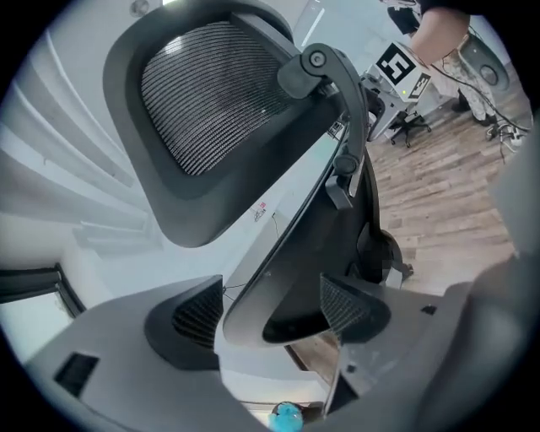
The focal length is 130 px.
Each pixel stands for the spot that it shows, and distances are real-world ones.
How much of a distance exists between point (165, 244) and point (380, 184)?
277.4 centimetres

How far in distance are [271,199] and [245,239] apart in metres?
0.602

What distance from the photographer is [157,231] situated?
4.020ft

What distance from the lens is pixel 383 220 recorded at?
1.047 meters

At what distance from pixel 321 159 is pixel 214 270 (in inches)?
90.29

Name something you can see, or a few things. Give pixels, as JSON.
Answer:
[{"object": "backrest", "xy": [211, 110]}]

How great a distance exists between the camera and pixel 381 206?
1.166 metres

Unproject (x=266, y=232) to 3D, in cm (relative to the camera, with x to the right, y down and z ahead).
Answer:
(-6.6, 19.1, 135.2)

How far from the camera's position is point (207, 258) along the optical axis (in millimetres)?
1266

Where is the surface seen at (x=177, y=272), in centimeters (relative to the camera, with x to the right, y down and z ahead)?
(-93.7, 57.8, 102.6)

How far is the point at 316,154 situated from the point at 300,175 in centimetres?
64.8

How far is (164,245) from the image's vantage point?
120.4 cm

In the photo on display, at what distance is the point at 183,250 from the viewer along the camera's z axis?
1247mm

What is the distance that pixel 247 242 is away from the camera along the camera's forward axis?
4.512 feet

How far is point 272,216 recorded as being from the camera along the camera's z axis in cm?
149.9
